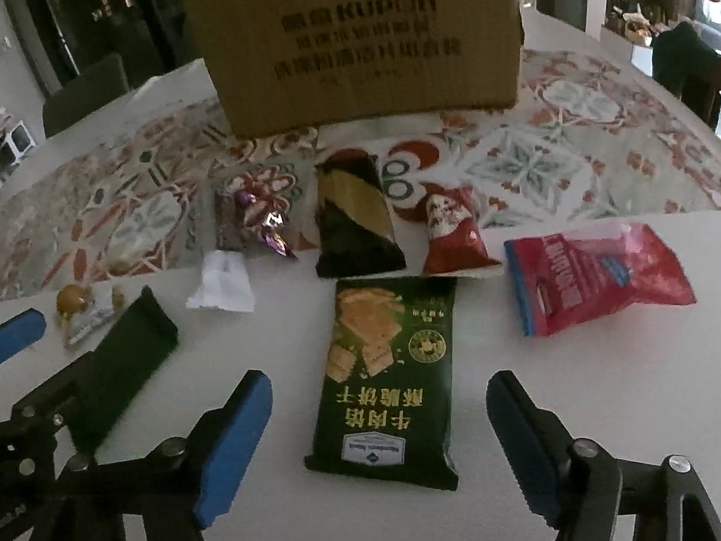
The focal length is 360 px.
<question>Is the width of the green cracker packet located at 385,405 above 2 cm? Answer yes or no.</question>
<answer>yes</answer>
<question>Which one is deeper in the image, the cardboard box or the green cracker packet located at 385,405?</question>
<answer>The cardboard box is further away.</answer>
